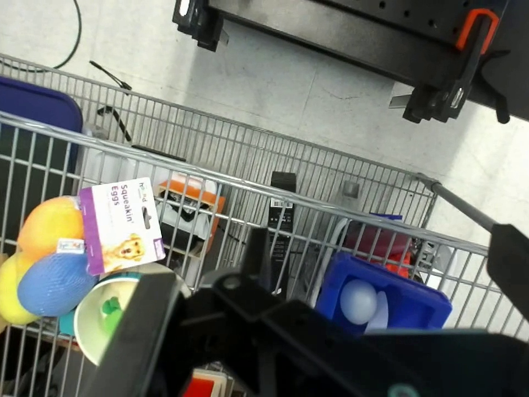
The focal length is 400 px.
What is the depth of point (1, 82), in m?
0.839
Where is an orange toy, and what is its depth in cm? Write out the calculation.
Location: (54, 219)
Edge pixels: (17, 242), (80, 211)
Size in the image = √((80 − 17)² + (242 − 211)²) = 70 px
Actual size ≈ 7.4 cm
Depth = focal length × actual size / size in the image = 400 × 7.4 / 70 = 42.3 cm
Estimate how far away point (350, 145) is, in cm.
122.5
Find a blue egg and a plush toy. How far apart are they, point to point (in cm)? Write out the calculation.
Blue egg: pixel (57, 283), depth ≈ 40.3 cm
Plush toy: pixel (15, 266), depth ≈ 44.2 cm
Gap across the image ≈ 7.0 cm
Depth gap = 44.2 − 40.3 = 3.9 cm
Distance = √(gap across the image² + depth gap²) = √(7.0² + 3.9²) = 8.0 cm
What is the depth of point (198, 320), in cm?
11.0
